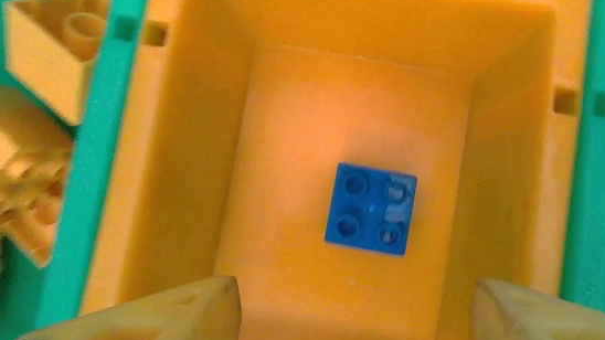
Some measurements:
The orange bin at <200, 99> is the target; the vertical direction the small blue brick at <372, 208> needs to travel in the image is up.
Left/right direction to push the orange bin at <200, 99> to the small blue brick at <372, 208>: right.
